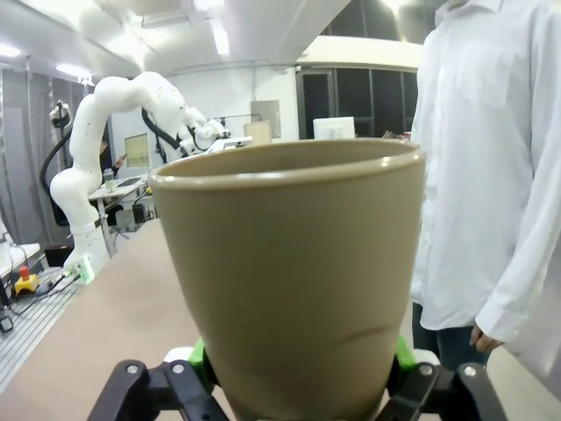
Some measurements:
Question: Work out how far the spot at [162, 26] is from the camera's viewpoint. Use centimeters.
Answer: around 327.9 cm

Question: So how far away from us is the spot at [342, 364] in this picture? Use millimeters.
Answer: around 75 mm

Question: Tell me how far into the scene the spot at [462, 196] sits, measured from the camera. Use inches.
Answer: around 19.8 in

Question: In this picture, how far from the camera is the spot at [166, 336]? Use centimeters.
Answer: around 46.4 cm

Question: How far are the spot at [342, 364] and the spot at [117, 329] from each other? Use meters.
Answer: around 0.528 m

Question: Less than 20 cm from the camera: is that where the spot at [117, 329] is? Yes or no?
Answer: no

